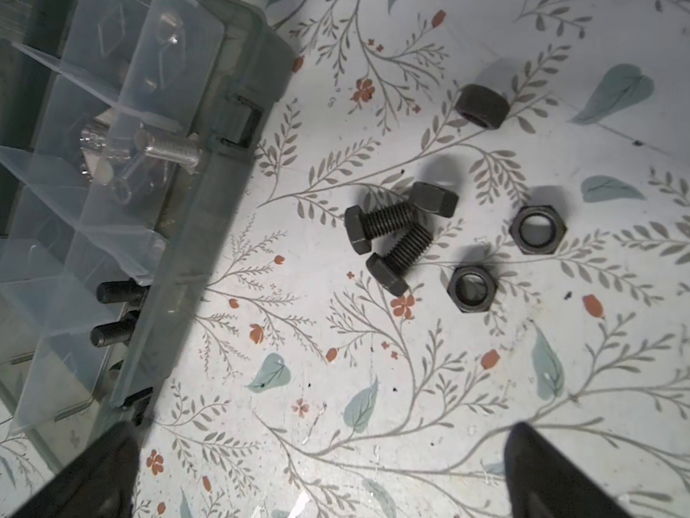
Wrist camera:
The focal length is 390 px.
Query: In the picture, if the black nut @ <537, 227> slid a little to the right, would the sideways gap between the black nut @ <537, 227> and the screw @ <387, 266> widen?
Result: yes
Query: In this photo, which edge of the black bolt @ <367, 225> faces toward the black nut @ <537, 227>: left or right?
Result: right
